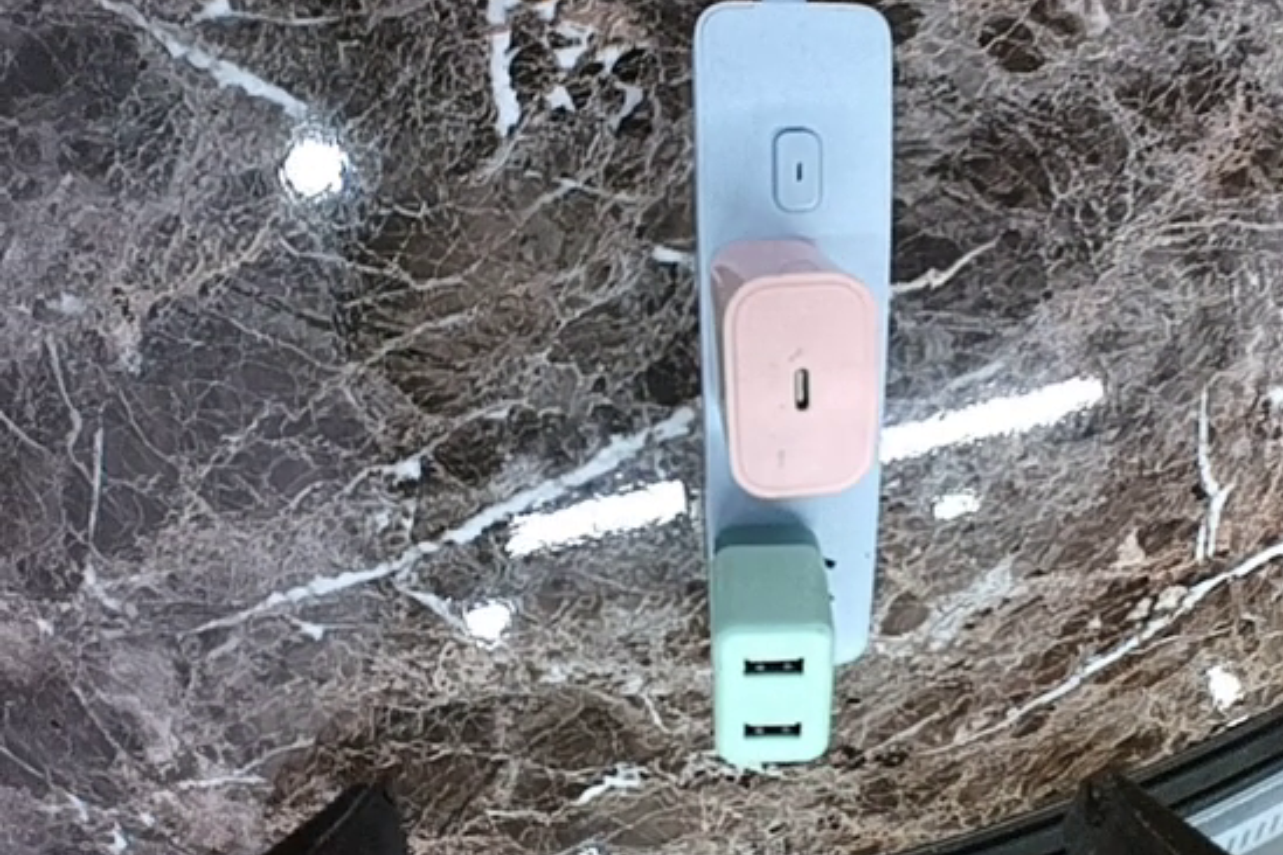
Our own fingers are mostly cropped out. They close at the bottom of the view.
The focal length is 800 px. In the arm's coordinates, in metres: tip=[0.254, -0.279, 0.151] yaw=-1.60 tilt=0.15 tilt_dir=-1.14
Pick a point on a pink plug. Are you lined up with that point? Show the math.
Pink plug: pixel (795, 393)
Spot straight below the gripper: (672, 440)
Offset right in the picture ~ 0.019 m
Offset up in the picture ~ 0.037 m
Picture right, in the arm's axes = (cos(yaw), sin(yaw)) = (cos(-1.60), sin(-1.60)) = (-0.029, -1.000)
Picture up, in the arm's axes = (-sin(yaw), cos(yaw)) = (1.000, -0.029)
Move = offset right * picture right + offset up * picture up = 0.019 * (-0.029, -1.000) + 0.037 * (1.000, -0.029) = (0.036, -0.020) m
Goal = tip + move = (0.254, -0.279) + (0.036, -0.020) = (0.290, -0.299) m
Distance to move = sqrt(0.036**2 + (-0.020)**2) = 0.041 m
Lined up (within 0.02 m)? 0.041 >= 0.02, so no
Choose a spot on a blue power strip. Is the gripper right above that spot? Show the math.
Blue power strip: pixel (795, 71)
Spot straight below the gripper: (672, 440)
Offset right in the picture ~ 0.028 m
Offset up in the picture ~ 0.096 m
Picture right, in the arm's axes = (cos(yaw), sin(yaw)) = (cos(-1.60), sin(-1.60)) = (-0.029, -1.000)
Picture up, in the arm's axes = (-sin(yaw), cos(yaw)) = (1.000, -0.029)
Move = offset right * picture right + offset up * picture up = 0.028 * (-0.029, -1.000) + 0.096 * (1.000, -0.029) = (0.095, -0.031) m
Goal = tip + move = (0.254, -0.279) + (0.095, -0.031) = (0.349, -0.310) m
Distance to move = sqrt(0.095**2 + (-0.031)**2) = 0.100 m
Lined up (within 0.02 m)? 0.100 >= 0.02, so no
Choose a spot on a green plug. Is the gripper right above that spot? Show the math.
Green plug: pixel (774, 662)
Spot straight below the gripper: (672, 440)
Offset right in the picture ~ 0.015 m
Offset up in the picture ~ -0.023 m
Picture right, in the arm's axes = (cos(yaw), sin(yaw)) = (cos(-1.60), sin(-1.60)) = (-0.029, -1.000)
Picture up, in the arm's axes = (-sin(yaw), cos(yaw)) = (1.000, -0.029)
Move = offset right * picture right + offset up * picture up = 0.015 * (-0.029, -1.000) + (-0.023) * (1.000, -0.029) = (-0.023, -0.014) m
Goal = tip + move = (0.254, -0.279) + (-0.023, -0.014) = (0.231, -0.293) m
Distance to move = sqrt((-0.023)**2 + (-0.014)**2) = 0.027 m
Lined up (within 0.02 m)? 0.027 >= 0.02, so no
